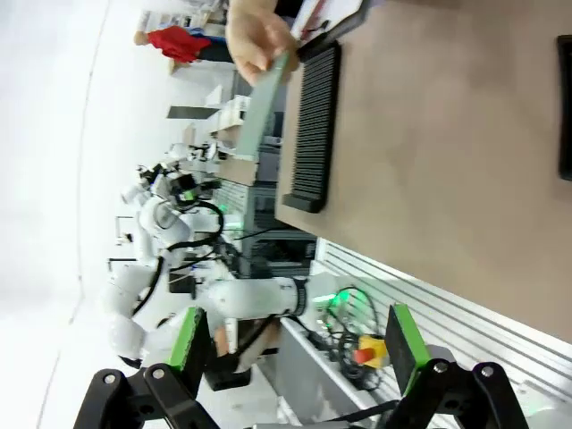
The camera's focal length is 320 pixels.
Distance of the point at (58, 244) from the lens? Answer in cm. 412.6 cm
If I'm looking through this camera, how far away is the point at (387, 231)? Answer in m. 0.617 m
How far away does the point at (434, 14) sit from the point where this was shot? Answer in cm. 47.4 cm
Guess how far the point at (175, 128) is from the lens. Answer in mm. 4527 mm
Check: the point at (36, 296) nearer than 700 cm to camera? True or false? true
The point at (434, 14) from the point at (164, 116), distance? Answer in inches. 181.9 in
